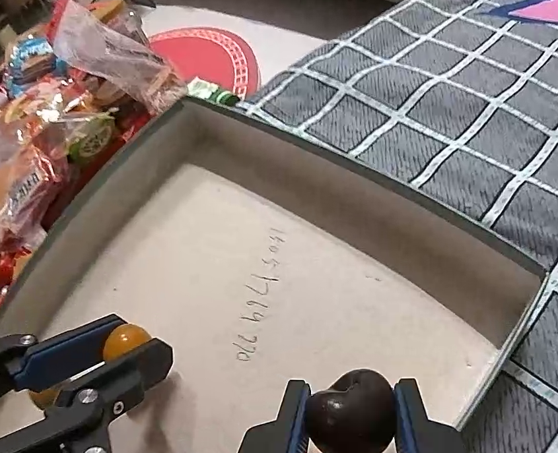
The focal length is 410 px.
- camera depth of point (x=193, y=148): 238 mm
- more remote of point (x=490, y=175) and point (x=84, y=81): Point (x=84, y=81)
- camera depth of point (x=205, y=296): 184 mm
- which nearer point (x=232, y=65) or point (x=343, y=68): Point (x=343, y=68)
